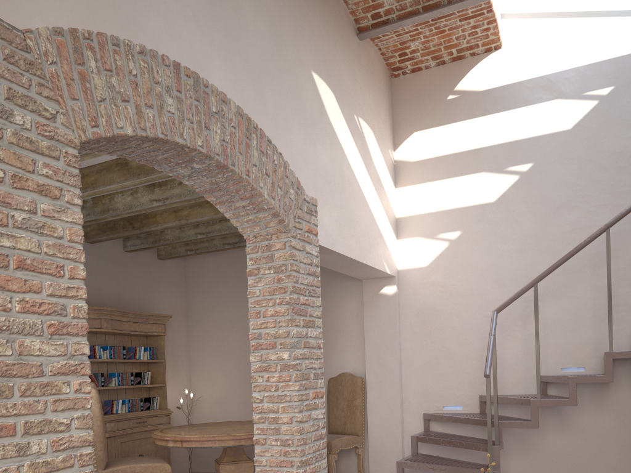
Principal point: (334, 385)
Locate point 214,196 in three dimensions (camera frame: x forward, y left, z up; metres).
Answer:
(3.69, 0.79, 1.25)

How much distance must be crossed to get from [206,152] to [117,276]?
3.58 metres

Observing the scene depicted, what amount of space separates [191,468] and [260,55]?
200 inches

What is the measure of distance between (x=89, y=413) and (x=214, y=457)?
4944mm

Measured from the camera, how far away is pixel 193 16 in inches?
120

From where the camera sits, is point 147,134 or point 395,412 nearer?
point 147,134

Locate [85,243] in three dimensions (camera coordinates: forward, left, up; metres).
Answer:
(5.89, 2.62, 1.50)

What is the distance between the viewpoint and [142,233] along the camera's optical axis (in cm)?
559

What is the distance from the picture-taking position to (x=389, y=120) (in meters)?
5.90

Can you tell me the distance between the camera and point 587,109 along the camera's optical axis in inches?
204

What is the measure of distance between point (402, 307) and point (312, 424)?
7.81 feet

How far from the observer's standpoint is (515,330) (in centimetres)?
554

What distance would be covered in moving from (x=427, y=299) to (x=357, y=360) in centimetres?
104

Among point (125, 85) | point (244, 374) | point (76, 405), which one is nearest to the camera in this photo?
point (76, 405)

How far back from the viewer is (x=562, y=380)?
15.4 ft

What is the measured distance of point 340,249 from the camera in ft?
15.5

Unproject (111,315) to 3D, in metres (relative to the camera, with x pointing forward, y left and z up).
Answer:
(5.73, 2.28, 0.72)

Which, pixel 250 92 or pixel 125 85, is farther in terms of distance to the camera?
pixel 250 92

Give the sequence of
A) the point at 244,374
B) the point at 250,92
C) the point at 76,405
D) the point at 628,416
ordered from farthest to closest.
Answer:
the point at 244,374
the point at 628,416
the point at 250,92
the point at 76,405

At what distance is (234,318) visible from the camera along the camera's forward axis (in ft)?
23.0

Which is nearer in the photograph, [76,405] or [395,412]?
[76,405]

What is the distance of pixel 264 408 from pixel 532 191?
345 cm

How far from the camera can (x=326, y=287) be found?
6431mm
